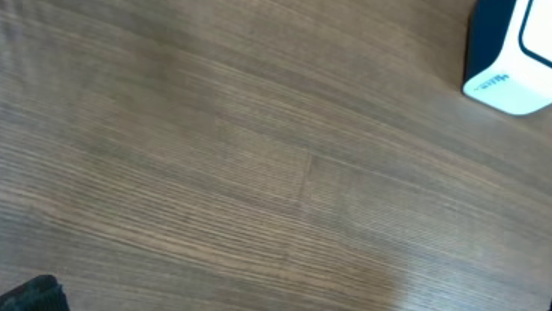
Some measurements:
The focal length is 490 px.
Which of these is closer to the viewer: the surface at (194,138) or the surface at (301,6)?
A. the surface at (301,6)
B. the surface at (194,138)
B.
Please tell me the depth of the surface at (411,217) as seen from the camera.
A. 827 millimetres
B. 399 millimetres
B.
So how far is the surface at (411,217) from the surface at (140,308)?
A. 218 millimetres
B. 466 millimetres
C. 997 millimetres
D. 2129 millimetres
A.
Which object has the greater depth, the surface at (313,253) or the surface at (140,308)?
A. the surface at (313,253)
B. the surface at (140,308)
A.
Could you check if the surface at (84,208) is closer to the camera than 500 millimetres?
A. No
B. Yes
B.
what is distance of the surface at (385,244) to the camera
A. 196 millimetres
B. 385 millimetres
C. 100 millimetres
B.
